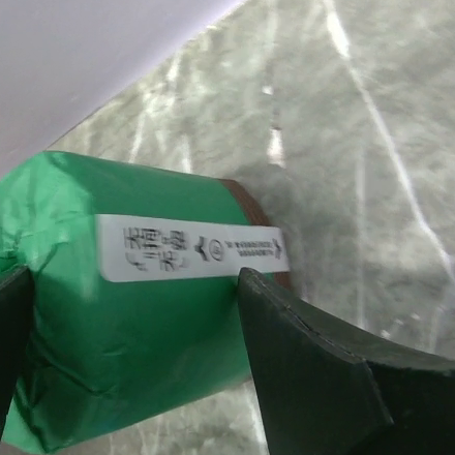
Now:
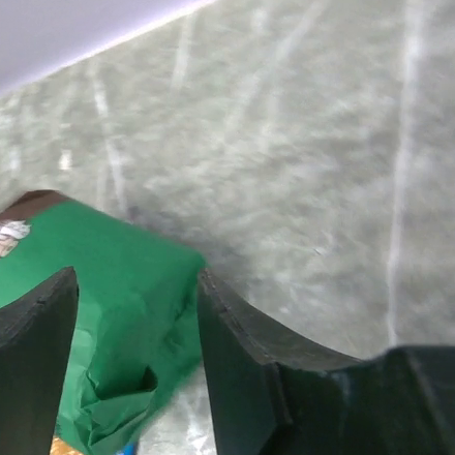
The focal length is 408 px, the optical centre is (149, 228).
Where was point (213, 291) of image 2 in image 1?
on the gripper
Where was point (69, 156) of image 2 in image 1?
[280, 140]
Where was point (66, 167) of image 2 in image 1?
[279, 158]
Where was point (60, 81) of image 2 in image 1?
[250, 18]
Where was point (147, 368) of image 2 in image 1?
out of view
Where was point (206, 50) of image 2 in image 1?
out of view
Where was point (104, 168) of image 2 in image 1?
[366, 151]
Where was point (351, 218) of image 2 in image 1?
out of view
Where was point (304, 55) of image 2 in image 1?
out of view
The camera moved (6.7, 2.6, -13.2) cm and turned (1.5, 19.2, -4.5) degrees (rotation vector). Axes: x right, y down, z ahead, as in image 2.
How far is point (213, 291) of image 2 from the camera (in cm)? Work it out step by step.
Match in image 1: it moves with the camera, so can't triangulate
Depth by eye ≈ 11.7 cm
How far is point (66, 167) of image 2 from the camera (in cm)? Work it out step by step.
Match in image 1: (279, 158)
Lens distortion: small
With the camera's turn undone = (279, 158) rotated by (-1.5, -19.2, 4.5) degrees = (142, 177)
Disparity in x = 142 - 66 = 76 px
Pixels from centre = 142 - 149 = -7 px
Depth = (focal length × move right - pixels from centre × move ahead) / disparity = (408 × 6.7 - (-7) × (-13.2)) / 76 = (2733.6 - 92.4) / 76 = 2641.2 / 76 = 34.8 cm
